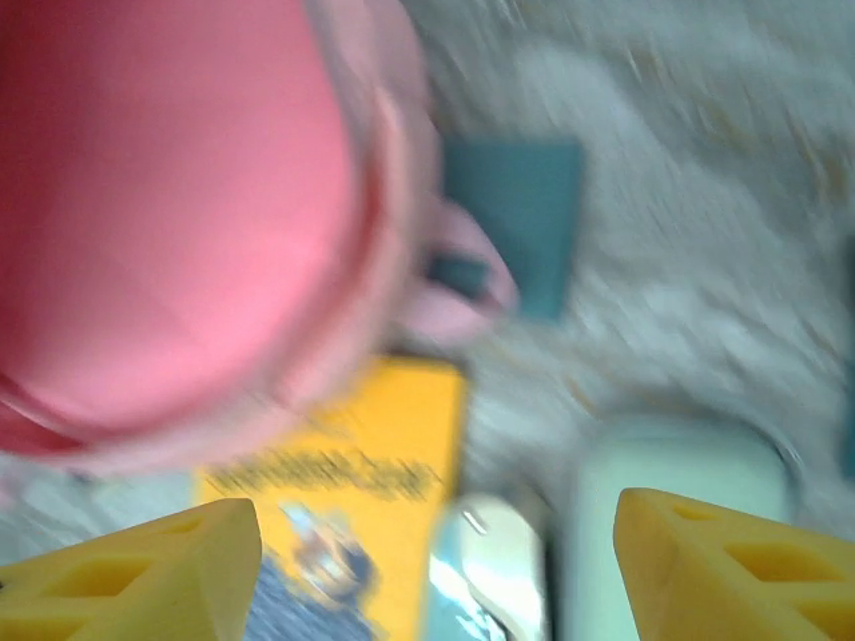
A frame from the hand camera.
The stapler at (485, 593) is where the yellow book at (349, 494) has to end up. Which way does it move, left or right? Right
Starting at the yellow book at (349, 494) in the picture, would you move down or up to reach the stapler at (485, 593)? Down
